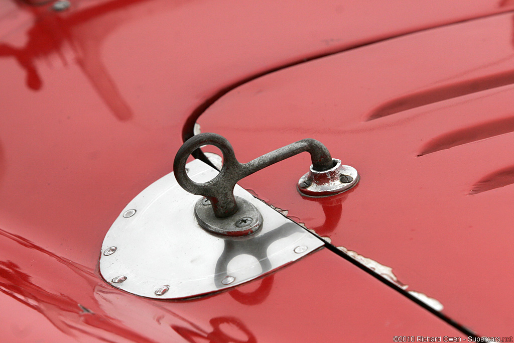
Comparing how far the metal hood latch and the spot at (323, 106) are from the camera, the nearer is the metal hood latch.
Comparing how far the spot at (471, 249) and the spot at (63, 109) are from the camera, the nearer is the spot at (471, 249).
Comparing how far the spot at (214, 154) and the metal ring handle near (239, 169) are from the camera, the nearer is the metal ring handle near (239, 169).
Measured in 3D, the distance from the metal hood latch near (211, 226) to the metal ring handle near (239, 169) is 41 mm.
